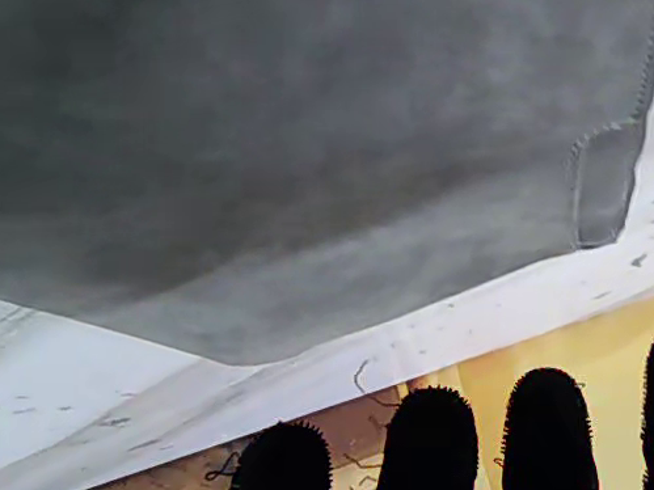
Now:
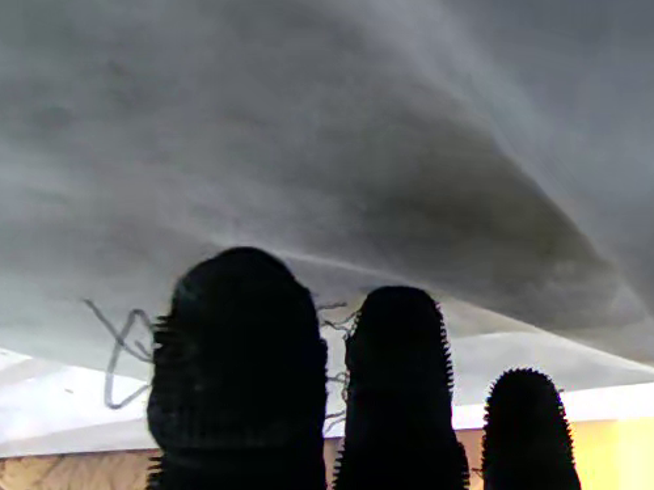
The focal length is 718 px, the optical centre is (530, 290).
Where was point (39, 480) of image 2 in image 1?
out of view
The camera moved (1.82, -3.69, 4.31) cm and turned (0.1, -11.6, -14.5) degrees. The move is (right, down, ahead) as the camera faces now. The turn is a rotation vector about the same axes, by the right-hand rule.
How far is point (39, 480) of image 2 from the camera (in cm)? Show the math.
Same point in image 1: out of view, so can't triangulate
Depth by eye ~ 46.0 cm
